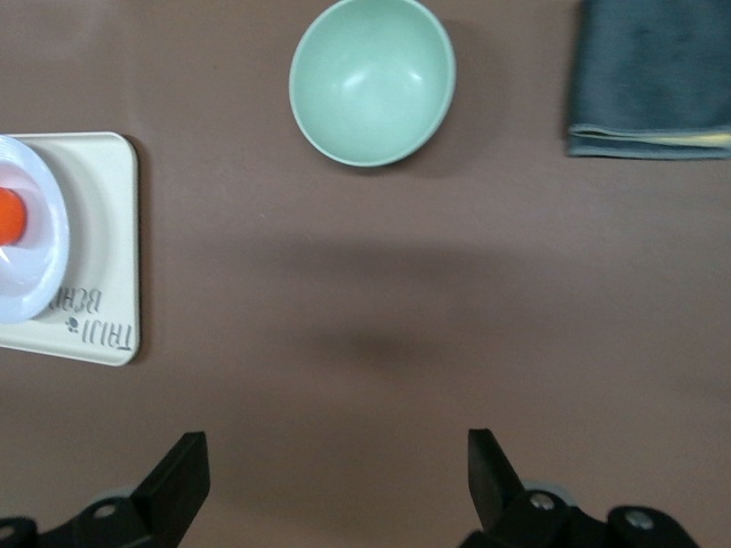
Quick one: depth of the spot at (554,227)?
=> 369 mm.
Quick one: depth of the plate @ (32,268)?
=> 546 mm.
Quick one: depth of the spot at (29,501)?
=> 586 mm.
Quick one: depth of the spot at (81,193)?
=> 512 mm.
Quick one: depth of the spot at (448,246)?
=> 396 mm.
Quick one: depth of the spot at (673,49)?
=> 322 mm.
